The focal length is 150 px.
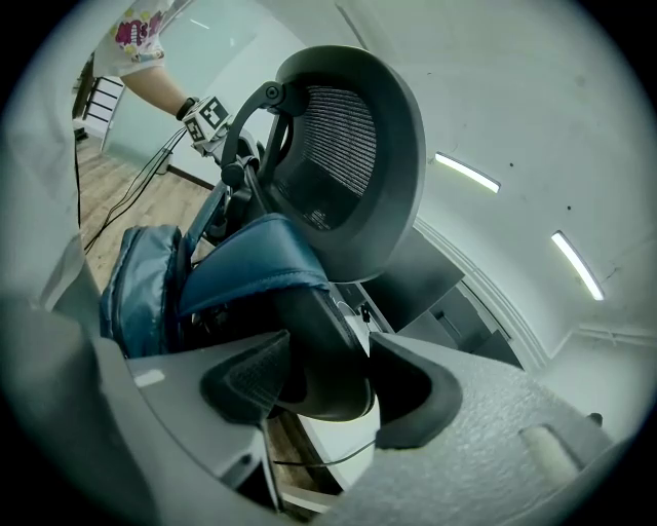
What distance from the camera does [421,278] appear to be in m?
0.48

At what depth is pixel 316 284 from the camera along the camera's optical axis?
0.296ft

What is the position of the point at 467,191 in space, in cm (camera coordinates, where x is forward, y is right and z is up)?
(217.9, 257.5, 126.1)

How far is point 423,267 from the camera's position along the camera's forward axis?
493 millimetres

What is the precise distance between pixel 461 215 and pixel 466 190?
48.0 cm

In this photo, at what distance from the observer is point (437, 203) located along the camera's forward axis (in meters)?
2.74

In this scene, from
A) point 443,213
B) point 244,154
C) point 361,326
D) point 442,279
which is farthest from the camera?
point 443,213

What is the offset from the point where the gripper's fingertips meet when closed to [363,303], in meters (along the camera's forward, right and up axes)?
(0.582, 0.167, -0.150)

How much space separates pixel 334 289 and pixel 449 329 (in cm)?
64.3

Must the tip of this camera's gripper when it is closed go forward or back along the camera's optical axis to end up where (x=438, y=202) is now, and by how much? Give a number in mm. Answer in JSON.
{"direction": "forward", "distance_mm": 2616}

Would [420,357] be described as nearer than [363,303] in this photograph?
Yes

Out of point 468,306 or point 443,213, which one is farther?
point 443,213

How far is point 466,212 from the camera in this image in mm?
2276

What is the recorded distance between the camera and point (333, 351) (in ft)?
0.27

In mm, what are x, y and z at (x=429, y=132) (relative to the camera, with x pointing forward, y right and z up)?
(2059, 1837, 2330)

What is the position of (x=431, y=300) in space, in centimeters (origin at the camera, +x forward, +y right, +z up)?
(43.7, 32.9, -13.2)

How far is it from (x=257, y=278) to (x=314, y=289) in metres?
0.04

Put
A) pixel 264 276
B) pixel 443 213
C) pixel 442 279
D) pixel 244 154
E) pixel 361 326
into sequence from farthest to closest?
1. pixel 443 213
2. pixel 361 326
3. pixel 442 279
4. pixel 244 154
5. pixel 264 276

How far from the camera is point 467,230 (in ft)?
7.50

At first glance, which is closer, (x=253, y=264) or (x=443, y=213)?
(x=253, y=264)

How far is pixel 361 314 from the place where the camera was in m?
0.68

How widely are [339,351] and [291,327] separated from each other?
33 millimetres

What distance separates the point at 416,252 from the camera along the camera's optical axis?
1.722 feet

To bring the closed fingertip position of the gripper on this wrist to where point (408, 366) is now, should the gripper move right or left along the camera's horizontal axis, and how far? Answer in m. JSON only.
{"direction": "right", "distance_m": 0.040}

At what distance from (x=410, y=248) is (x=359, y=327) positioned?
37.8 centimetres

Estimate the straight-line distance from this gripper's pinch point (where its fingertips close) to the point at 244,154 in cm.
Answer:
44.1

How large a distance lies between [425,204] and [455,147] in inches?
51.95
